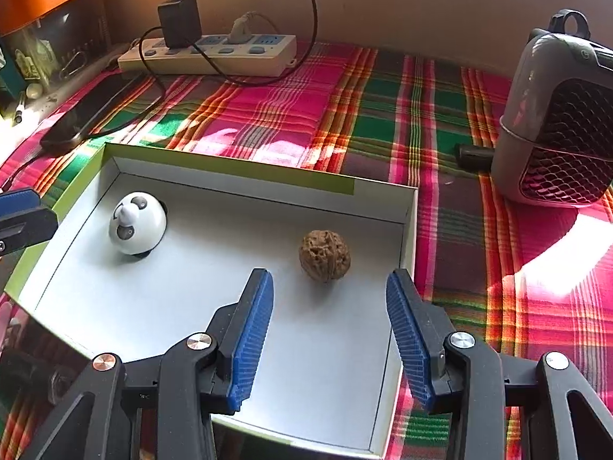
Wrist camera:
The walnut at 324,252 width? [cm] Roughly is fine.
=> About 3 centimeters.
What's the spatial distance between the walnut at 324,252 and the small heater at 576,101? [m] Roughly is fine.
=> approx 0.18 meters
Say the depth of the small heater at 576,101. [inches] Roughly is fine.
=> The small heater at 576,101 sits about 6 inches away.
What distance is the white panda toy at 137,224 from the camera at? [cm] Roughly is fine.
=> Roughly 19 centimeters.
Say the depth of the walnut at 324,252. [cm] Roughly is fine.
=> About 17 centimeters.
